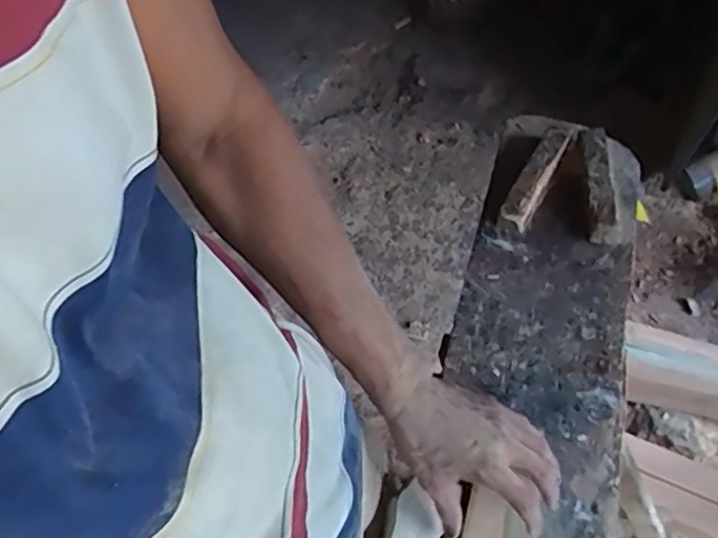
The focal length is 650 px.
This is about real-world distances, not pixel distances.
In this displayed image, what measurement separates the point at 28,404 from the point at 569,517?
56.6 cm

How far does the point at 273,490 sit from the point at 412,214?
1.448m

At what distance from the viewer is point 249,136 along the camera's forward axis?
430 millimetres

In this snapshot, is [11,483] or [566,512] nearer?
[11,483]

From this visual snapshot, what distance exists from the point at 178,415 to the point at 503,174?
0.743 m

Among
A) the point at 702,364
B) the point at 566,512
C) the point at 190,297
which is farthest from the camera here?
the point at 702,364

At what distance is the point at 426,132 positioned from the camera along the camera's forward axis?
188.2 cm

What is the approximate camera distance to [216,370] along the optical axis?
0.319m

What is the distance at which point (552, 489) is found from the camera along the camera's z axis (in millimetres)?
570

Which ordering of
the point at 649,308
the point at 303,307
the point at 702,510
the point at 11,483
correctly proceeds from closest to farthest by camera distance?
the point at 11,483 → the point at 303,307 → the point at 702,510 → the point at 649,308

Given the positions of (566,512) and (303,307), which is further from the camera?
(566,512)

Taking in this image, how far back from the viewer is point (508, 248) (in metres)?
0.866

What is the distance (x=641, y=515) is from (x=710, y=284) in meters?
0.732

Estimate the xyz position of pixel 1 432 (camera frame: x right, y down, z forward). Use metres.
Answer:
(-0.119, 0.055, 0.225)

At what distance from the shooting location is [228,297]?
0.364 meters

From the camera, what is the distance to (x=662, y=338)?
4.590ft

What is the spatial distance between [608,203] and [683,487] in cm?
70.7

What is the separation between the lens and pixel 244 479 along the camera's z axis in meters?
0.309

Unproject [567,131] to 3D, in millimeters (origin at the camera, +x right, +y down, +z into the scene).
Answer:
(307, -202, 935)

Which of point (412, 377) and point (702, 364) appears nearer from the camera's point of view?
point (412, 377)

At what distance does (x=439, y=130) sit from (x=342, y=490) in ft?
5.007

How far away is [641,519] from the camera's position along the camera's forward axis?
3.414 feet

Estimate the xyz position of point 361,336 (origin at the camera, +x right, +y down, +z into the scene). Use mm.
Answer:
(3, 54, 519)
